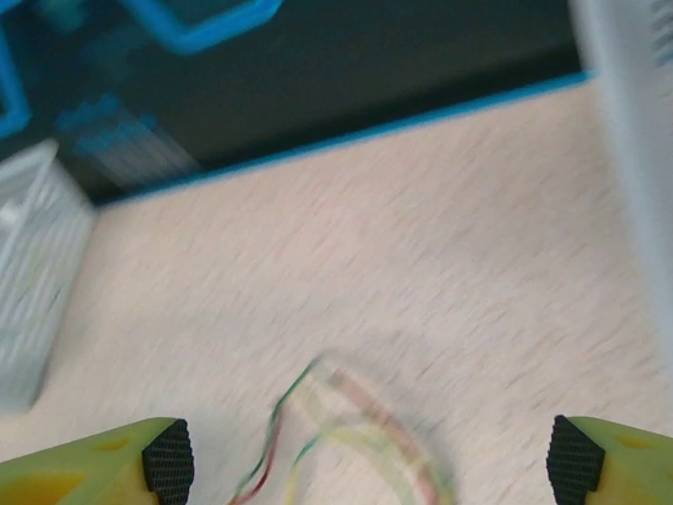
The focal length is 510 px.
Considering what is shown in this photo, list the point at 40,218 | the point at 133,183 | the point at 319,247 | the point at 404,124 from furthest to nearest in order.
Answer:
the point at 133,183
the point at 40,218
the point at 404,124
the point at 319,247

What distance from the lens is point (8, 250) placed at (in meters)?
0.57

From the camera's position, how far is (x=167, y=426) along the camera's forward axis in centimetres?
8.7

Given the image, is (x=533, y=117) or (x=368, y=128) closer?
(x=533, y=117)

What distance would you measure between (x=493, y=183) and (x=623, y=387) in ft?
0.61

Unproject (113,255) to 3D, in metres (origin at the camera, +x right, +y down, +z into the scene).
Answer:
(-0.276, 0.004, 0.640)

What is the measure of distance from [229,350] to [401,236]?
7.27 inches

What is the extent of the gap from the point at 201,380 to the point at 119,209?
1.102 feet

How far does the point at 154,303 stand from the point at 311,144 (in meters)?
0.24

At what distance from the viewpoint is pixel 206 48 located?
1.588 feet

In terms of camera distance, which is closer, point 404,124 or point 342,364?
point 342,364

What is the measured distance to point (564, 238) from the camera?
0.35 m

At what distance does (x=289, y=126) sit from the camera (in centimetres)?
55.5

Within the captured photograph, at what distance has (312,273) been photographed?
1.499 ft

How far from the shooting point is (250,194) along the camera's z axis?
1.850 feet

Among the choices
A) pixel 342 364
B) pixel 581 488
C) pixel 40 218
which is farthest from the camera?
pixel 40 218

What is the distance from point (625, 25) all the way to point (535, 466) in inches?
11.53

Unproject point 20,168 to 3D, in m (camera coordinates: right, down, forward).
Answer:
(-0.410, -0.108, 0.673)

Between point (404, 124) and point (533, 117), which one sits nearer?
point (533, 117)

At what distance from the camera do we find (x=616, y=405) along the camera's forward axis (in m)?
0.28

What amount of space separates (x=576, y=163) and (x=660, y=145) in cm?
5.7

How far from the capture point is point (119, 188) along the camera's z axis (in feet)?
2.34

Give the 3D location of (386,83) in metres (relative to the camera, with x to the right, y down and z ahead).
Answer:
(0.048, -0.162, 0.484)
